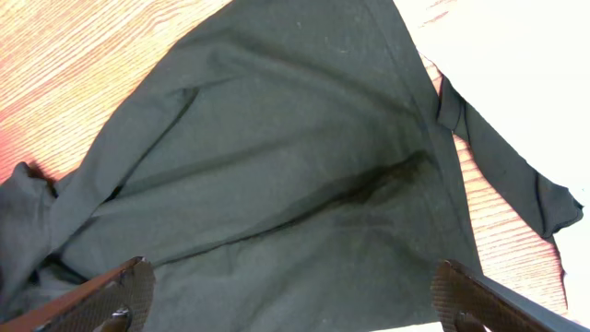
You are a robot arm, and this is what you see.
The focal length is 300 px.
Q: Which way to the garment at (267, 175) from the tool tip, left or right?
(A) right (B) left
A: (B)
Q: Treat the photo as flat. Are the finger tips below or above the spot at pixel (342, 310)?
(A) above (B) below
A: (A)
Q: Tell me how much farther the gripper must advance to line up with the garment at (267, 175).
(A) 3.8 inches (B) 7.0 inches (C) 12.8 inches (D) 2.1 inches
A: (B)
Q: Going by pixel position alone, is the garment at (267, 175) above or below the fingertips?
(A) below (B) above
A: (B)
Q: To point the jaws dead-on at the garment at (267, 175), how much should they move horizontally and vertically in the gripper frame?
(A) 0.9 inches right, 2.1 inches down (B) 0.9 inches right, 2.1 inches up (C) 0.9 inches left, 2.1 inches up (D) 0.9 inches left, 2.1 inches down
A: (D)
